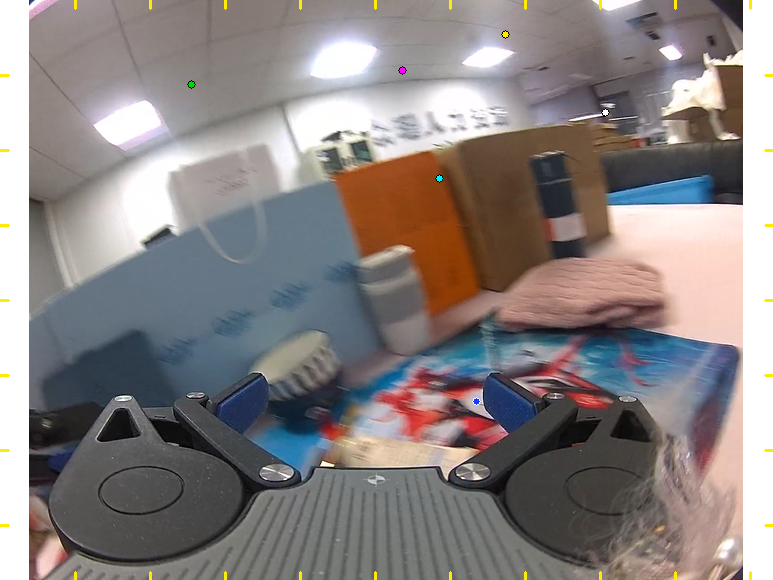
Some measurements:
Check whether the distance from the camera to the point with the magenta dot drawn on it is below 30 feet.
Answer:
Yes.
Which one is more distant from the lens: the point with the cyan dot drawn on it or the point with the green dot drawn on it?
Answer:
I think the point with the green dot drawn on it.
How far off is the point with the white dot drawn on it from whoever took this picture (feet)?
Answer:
It's roughly 15.3 feet from the lens.
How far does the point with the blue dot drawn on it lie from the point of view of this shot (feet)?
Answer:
That's 1.0 feet.
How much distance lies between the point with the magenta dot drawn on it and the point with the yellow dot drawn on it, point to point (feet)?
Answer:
Around 4.8 feet, point to point.
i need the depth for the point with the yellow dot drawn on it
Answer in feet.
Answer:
About 9.5 feet.
